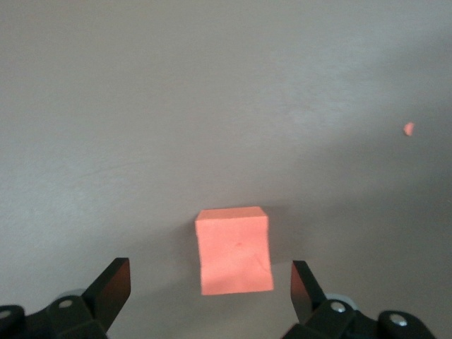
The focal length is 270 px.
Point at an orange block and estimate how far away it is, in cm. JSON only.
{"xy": [233, 234], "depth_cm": 22.0}
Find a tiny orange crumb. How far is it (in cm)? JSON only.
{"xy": [408, 127], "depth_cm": 27.4}
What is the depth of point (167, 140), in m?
0.28
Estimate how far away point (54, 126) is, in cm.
27.9
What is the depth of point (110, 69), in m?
0.28
